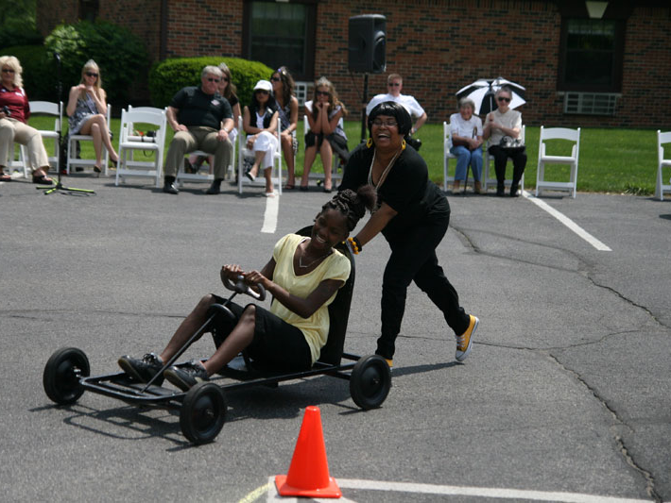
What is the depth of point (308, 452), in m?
4.254
